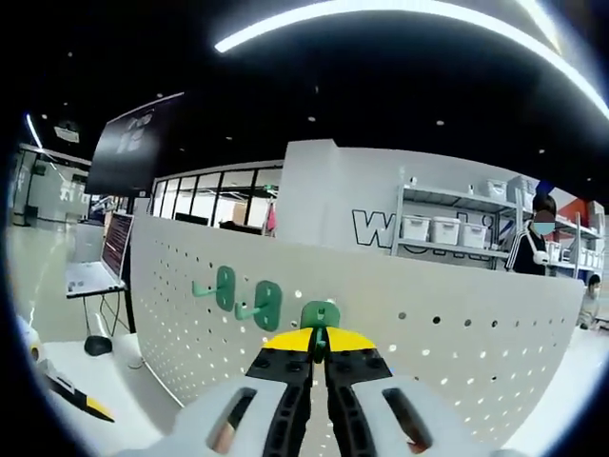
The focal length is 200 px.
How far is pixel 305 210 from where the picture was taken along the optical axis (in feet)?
8.84

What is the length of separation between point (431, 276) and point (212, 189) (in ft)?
15.73

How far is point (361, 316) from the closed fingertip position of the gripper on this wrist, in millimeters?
21

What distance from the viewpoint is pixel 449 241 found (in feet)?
5.62

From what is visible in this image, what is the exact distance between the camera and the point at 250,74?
1754 mm

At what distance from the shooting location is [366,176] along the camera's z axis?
254.7cm

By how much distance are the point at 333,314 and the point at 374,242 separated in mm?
2448

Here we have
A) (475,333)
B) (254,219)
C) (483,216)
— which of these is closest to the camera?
(475,333)

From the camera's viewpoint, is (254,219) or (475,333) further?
(254,219)

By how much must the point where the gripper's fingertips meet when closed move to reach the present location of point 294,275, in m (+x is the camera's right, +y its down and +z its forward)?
(-0.027, -0.024, 0.023)

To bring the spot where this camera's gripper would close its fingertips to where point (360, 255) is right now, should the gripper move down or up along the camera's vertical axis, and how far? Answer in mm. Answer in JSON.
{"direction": "up", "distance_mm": 41}

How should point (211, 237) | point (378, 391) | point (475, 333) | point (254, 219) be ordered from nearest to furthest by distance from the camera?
point (378, 391) → point (475, 333) → point (211, 237) → point (254, 219)

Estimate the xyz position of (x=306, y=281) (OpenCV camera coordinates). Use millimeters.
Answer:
(-7, 35, 147)

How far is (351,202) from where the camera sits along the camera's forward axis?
101.75 inches

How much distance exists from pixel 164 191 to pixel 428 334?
665.1cm

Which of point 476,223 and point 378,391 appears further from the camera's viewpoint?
point 476,223

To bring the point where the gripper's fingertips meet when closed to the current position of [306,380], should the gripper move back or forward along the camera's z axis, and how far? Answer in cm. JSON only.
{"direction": "back", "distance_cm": 6.8}

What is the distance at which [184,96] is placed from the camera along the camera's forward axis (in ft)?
6.42

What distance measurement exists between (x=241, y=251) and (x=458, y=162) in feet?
9.65

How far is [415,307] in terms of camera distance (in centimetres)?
11.8

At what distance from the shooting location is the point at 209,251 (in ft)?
0.61

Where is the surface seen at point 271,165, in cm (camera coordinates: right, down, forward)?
(-81.6, -127.8, 352.4)

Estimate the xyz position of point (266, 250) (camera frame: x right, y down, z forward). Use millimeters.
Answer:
(-40, 14, 161)

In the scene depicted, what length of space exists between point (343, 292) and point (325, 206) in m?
2.54

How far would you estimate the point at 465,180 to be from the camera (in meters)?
2.03

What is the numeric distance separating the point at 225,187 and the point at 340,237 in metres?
2.89

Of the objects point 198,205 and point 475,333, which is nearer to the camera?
point 475,333
